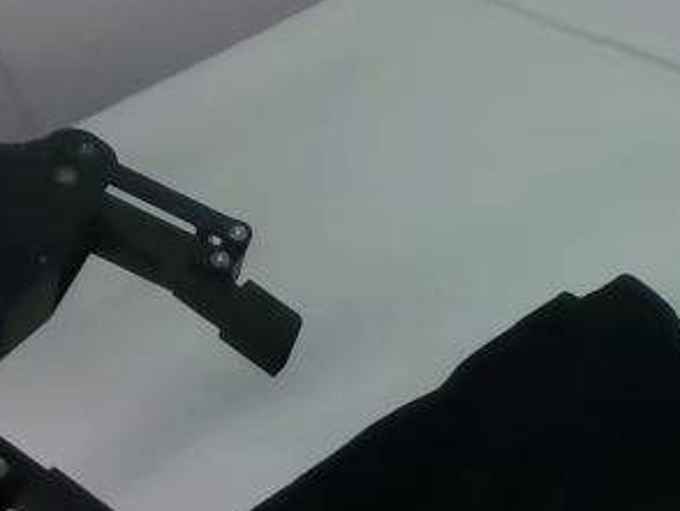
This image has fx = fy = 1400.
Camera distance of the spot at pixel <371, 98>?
~693 mm
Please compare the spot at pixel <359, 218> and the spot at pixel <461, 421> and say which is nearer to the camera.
The spot at pixel <461, 421>
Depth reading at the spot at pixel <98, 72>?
~847 mm
